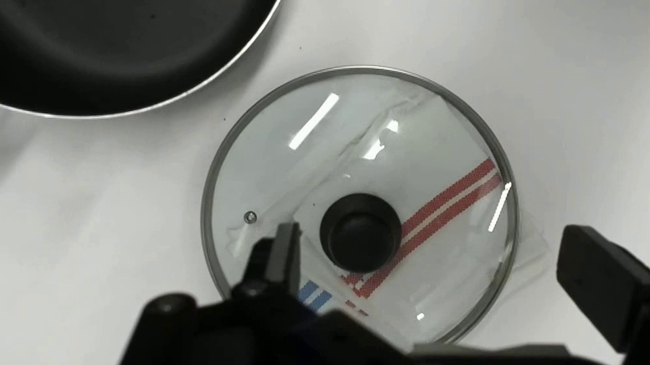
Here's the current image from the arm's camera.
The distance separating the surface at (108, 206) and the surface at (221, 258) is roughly four inches.
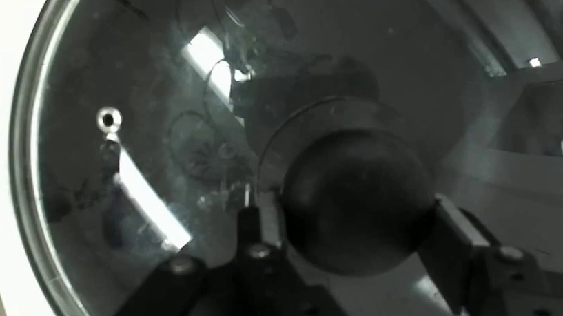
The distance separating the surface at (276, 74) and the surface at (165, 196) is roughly three inches.
